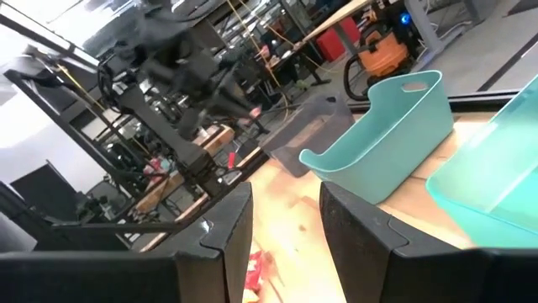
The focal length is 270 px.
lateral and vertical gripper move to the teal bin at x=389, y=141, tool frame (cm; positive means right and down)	[+12.9, +4.6]
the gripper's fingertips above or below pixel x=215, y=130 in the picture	below
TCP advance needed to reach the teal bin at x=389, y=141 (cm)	20.2
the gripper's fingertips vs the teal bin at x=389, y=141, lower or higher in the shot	lower
